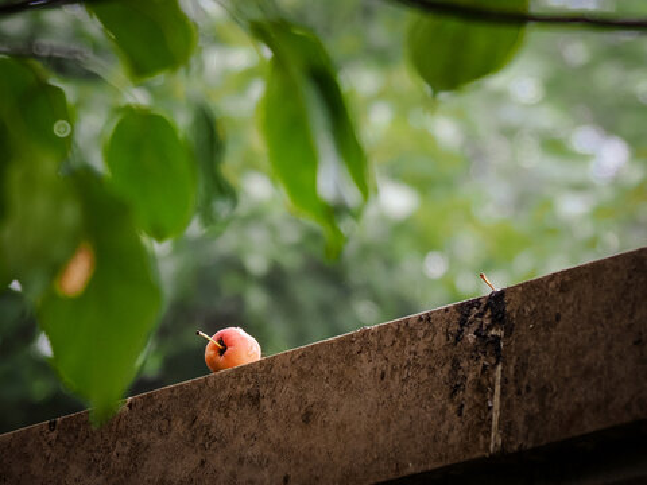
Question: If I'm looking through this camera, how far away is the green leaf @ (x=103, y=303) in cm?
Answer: 34.8cm

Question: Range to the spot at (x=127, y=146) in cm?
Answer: 43.2cm

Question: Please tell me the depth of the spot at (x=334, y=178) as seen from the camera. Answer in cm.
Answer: 39.0cm

